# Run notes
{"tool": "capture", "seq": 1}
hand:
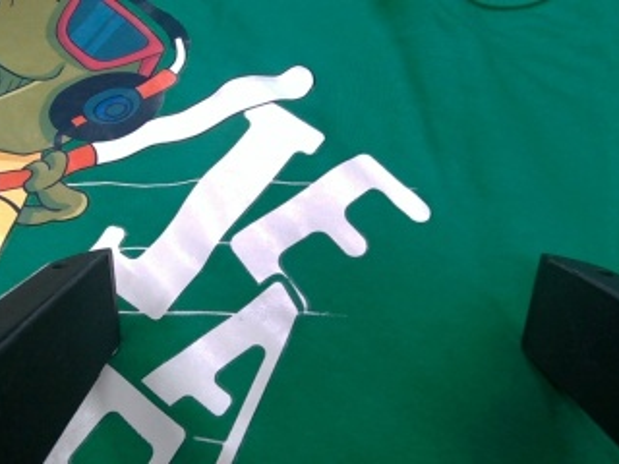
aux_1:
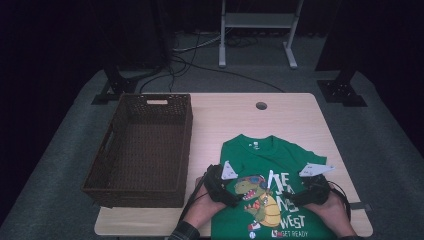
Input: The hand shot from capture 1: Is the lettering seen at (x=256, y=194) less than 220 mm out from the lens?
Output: Yes.
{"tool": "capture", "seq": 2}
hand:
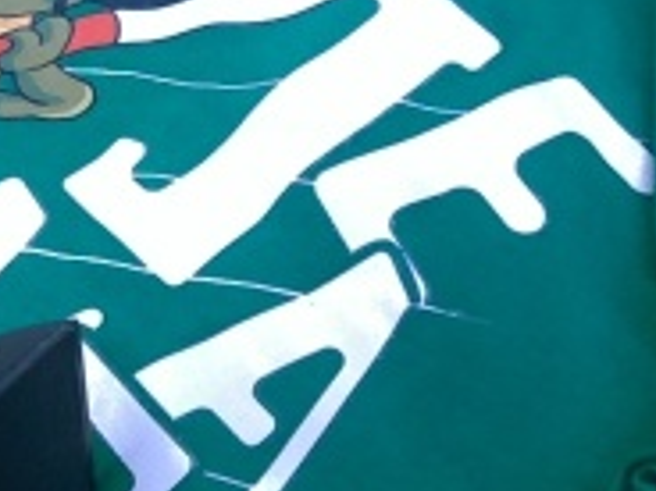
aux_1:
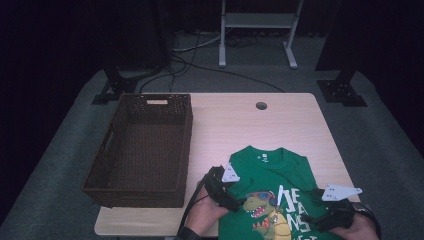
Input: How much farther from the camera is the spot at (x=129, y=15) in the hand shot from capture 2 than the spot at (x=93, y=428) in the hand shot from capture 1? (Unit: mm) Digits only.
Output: 60
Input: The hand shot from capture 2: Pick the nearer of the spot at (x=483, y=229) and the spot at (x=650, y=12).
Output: spot at (x=483, y=229)
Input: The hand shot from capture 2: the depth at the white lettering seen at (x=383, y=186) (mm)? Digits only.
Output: 114
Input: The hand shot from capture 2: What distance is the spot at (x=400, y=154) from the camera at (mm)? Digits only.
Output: 117
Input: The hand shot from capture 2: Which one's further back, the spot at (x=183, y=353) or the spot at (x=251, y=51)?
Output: spot at (x=251, y=51)
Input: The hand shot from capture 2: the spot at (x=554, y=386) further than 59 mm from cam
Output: Yes.
